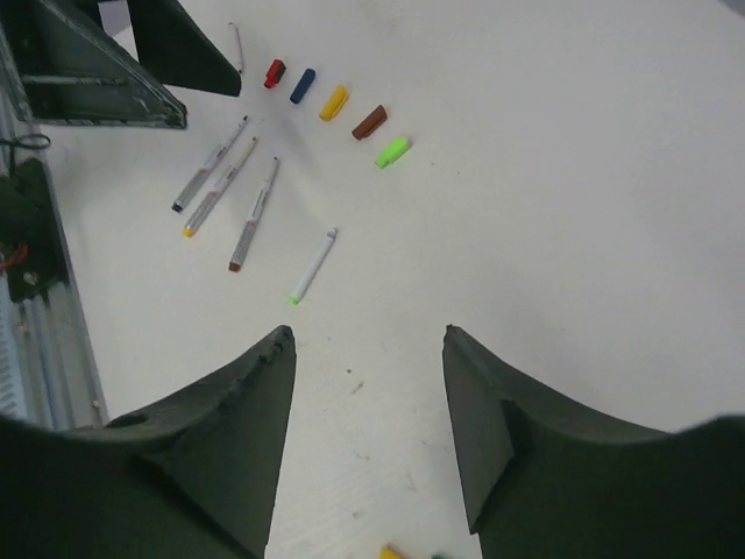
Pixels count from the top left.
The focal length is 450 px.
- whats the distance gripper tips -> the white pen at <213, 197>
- 0.391 m.
